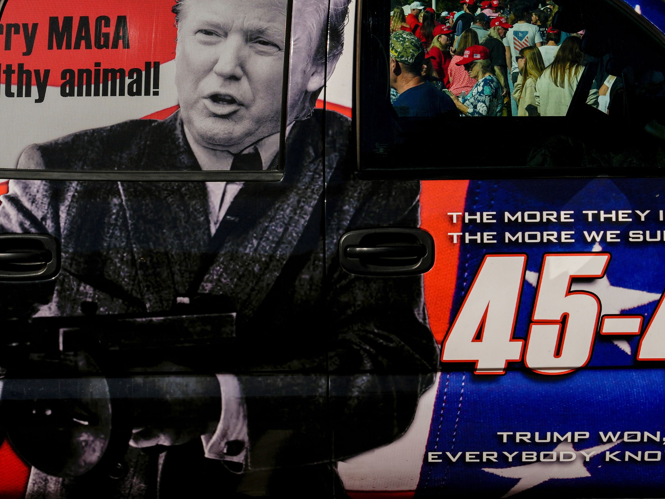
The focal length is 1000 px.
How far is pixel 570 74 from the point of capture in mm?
2910

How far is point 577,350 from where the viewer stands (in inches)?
99.5

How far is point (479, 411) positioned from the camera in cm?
256

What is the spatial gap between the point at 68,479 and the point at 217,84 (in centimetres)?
111

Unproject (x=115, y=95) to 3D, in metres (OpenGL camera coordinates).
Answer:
(-0.57, 0.40, -2.64)

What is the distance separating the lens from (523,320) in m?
2.53

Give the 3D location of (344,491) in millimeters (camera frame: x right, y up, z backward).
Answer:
(33, -641, -2629)

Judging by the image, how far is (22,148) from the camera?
264 centimetres

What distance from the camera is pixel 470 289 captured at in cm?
253

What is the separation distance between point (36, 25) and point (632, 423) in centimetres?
188

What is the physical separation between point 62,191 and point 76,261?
0.19 meters

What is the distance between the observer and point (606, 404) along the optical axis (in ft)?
8.35

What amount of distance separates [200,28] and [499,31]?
826mm

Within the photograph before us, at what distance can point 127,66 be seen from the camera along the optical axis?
2.64m

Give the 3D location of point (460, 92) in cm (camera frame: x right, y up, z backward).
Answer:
(36, 45, -288)

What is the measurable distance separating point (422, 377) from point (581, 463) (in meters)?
0.48

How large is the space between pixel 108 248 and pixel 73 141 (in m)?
0.30

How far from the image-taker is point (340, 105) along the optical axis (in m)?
2.63
